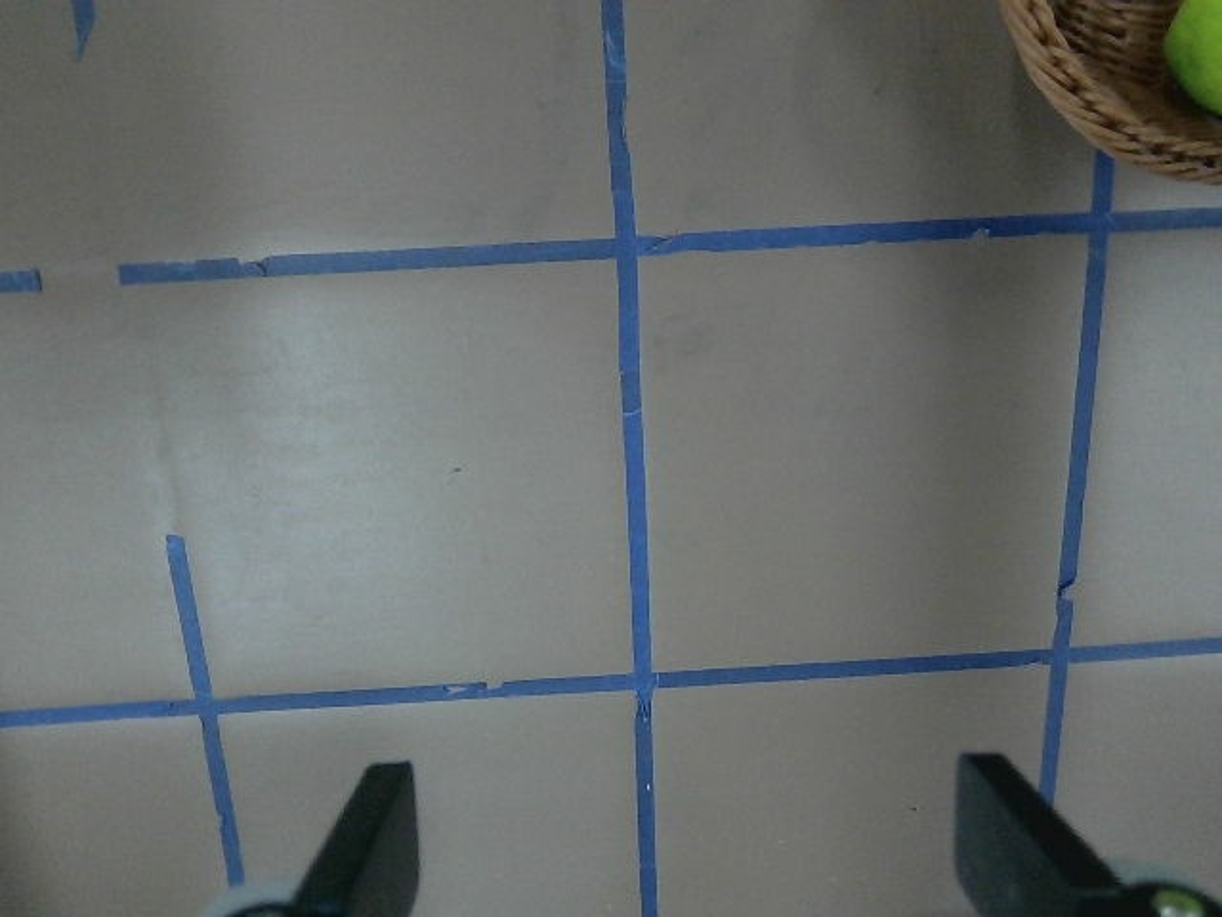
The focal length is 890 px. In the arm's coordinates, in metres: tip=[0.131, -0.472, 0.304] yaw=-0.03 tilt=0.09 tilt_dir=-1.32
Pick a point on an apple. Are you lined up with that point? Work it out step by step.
Apple: pixel (1194, 37)
Where the gripper would land: (624, 455)
Offset right in the image ≈ 0.237 m
Offset up in the image ≈ 0.181 m
Image right, in the arm's axes = (cos(yaw), sin(yaw)) = (cos(-0.03), sin(-0.03)) = (1.000, -0.030)
Image up, in the arm's axes = (-sin(yaw), cos(yaw)) = (0.030, 1.000)
Move = offset right * image right + offset up * image up = 0.237 * (1.000, -0.030) + 0.181 * (0.030, 1.000) = (0.242, 0.174) m
New position = tip + move = (0.131, -0.472) + (0.242, 0.174) = (0.373, -0.298) m
Length of the move = sqrt(0.242^2 + 0.174^2) = 0.298 m
Lined up (within 0.02 m)? 0.298 >= 0.02, so no
